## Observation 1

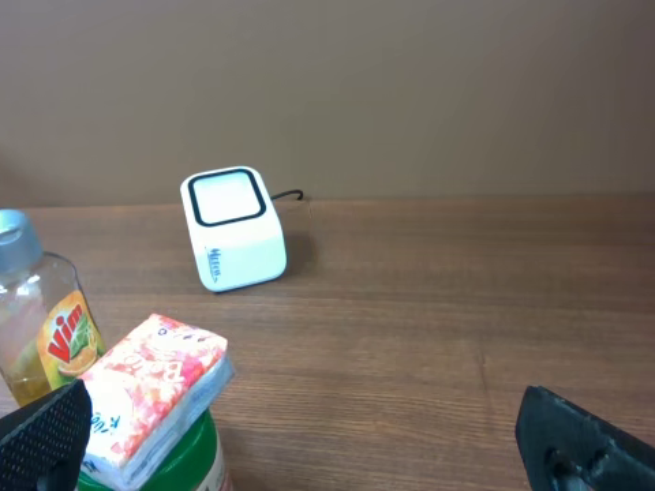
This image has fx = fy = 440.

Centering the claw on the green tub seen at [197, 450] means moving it 2 inches to the left and 4 inches down.
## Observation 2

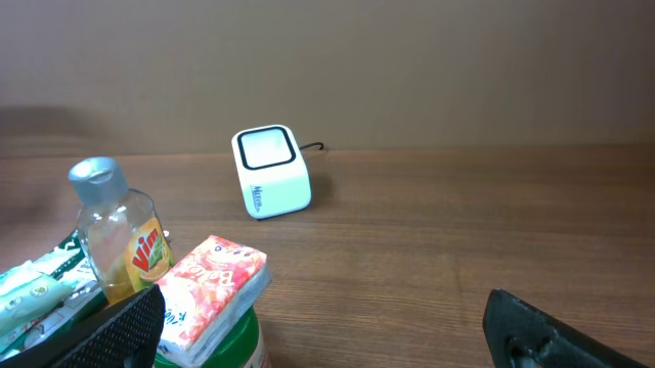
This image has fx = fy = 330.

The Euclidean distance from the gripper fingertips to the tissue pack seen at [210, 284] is 5 inches.
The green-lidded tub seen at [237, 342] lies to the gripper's left.
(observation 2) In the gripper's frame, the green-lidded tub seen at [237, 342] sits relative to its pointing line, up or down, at 4 inches down.
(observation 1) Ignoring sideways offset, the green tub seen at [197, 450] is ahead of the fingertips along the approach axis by 3 inches.
